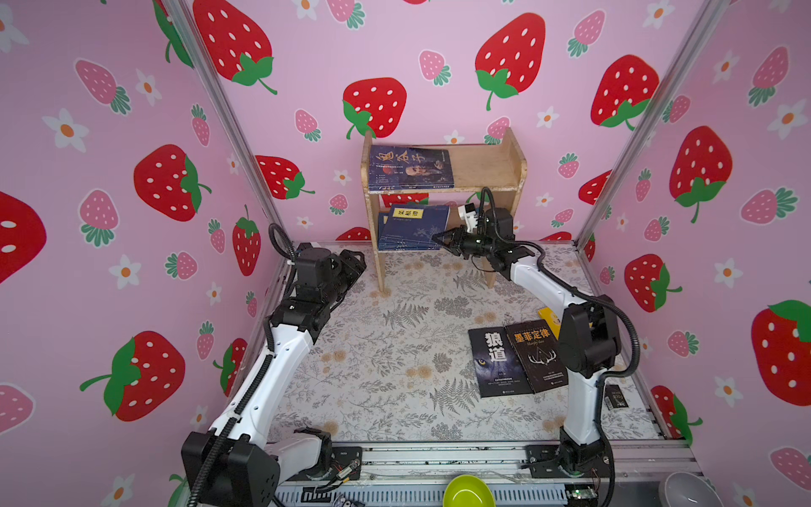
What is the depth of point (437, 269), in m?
1.166
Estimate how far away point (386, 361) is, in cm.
93.0
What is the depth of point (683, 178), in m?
0.798
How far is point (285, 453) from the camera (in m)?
0.521
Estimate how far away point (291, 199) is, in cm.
112.4
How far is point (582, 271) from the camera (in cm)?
116.0
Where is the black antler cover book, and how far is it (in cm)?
(532, 342), 94.6 cm
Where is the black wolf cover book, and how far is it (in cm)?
(499, 372), 88.6 cm
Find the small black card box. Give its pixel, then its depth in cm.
(618, 401), 83.4 cm
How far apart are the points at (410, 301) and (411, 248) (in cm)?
22.4
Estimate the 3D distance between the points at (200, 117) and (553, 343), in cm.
116.2
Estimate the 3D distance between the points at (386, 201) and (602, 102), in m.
0.729
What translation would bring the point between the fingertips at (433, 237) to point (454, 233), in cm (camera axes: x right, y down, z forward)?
5.5, -0.5, -4.6
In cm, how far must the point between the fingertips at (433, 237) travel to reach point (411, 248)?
8.1
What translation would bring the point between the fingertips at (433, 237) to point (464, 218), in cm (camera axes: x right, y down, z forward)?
8.3, -4.9, -3.3
